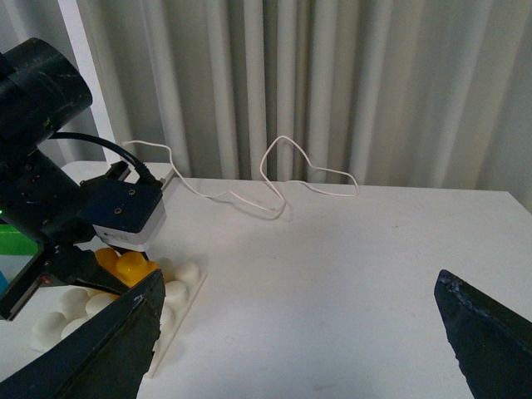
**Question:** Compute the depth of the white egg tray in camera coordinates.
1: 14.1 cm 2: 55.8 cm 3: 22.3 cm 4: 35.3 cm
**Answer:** 4: 35.3 cm

